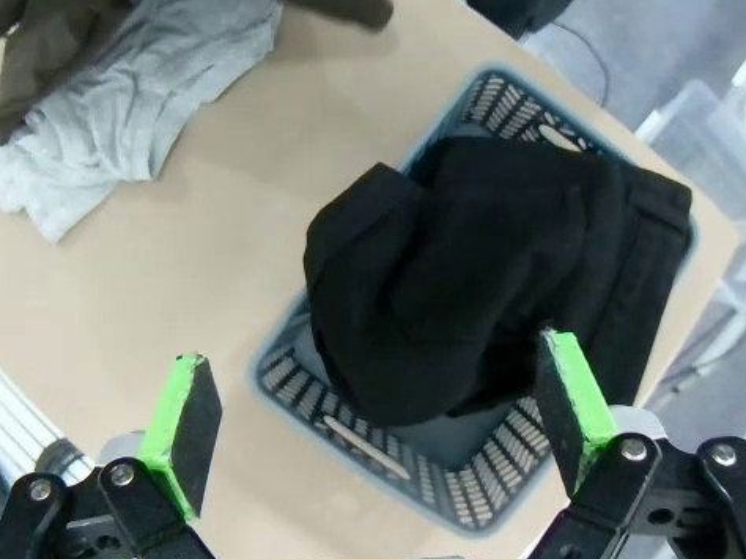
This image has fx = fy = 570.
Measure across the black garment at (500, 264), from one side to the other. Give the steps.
Physical size ≈ 19.1 cm
Opposite edges: (488, 139), (514, 396)
Size in pixels = √((514 - 488)² + (396 - 139)²) = 258 px
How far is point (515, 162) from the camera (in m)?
0.404
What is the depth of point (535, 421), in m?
0.445
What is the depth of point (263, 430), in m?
0.499
